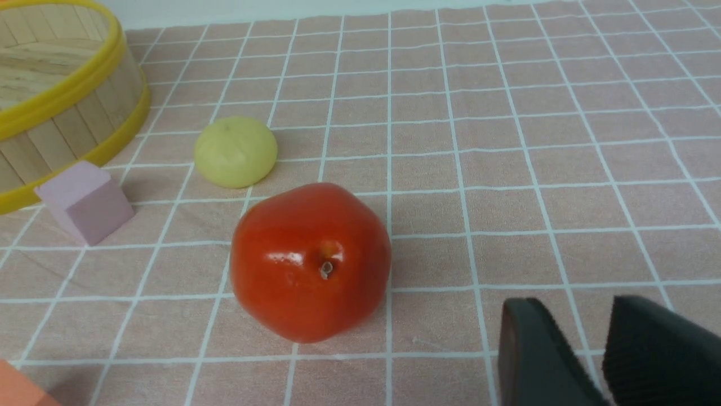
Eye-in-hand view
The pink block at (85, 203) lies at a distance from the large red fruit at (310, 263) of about 6.9 inches.
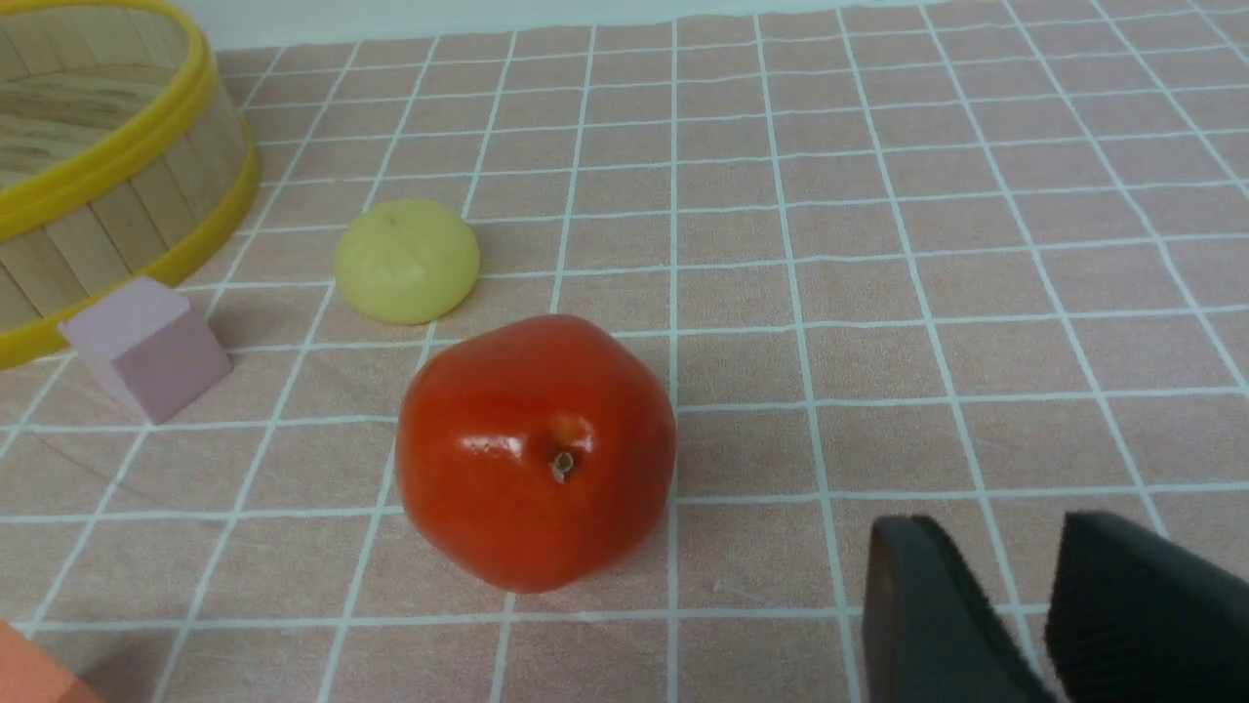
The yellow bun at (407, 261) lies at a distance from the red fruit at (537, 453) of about 5.9 inches.
